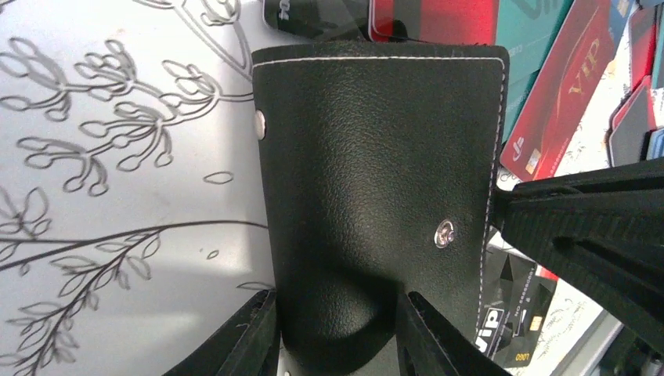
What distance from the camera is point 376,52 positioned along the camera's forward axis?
7.4 cm

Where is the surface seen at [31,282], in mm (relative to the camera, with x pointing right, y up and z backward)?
(-60, -19, -67)

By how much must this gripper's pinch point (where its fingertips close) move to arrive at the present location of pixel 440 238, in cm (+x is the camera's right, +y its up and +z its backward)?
(3.0, 1.9, -0.4)

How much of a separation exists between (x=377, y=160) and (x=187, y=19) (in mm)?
52

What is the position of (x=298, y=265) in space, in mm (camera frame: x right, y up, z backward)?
(-8, -19, -81)

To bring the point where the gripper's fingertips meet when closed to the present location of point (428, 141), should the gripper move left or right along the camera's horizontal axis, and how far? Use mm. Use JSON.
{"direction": "right", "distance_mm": 23}

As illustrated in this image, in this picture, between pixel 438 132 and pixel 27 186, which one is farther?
pixel 438 132

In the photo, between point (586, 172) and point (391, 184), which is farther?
point (586, 172)

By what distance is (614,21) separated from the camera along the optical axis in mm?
173

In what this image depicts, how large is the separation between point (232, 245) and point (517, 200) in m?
0.091

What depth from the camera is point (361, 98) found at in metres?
0.075

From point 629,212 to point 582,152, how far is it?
0.124m

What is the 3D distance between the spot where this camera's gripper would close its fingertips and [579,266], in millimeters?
75

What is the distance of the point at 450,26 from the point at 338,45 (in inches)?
2.35

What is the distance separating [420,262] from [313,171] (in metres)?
0.044

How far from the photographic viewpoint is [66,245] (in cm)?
6.9

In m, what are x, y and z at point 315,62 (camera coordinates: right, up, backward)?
(-0.004, 0.026, -0.070)

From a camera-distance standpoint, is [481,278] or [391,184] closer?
[391,184]

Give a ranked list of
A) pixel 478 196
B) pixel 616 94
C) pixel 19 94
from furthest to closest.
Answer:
pixel 616 94 > pixel 478 196 > pixel 19 94

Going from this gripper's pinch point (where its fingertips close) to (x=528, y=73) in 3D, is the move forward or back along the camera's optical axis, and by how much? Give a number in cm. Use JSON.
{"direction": "forward", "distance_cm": 4.6}

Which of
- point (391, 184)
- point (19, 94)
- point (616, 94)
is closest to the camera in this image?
point (19, 94)

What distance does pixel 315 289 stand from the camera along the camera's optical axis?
0.270ft

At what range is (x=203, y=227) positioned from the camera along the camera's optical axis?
83mm

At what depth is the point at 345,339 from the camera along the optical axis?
8.7 centimetres

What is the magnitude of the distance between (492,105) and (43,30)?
0.347 ft

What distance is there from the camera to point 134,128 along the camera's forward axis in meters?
0.071

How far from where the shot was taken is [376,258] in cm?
8.6
